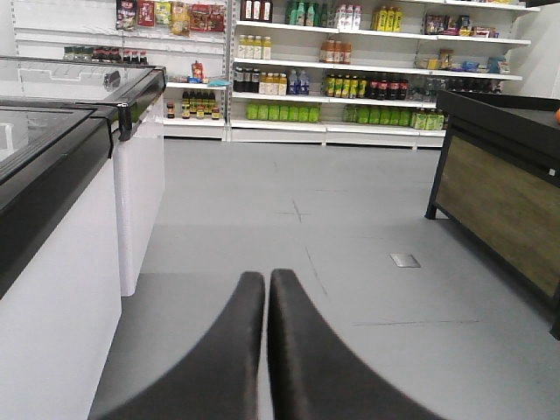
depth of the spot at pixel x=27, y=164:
0.57 m
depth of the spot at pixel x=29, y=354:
0.52 m
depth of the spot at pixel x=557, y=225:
1.62 m
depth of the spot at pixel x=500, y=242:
1.95 m
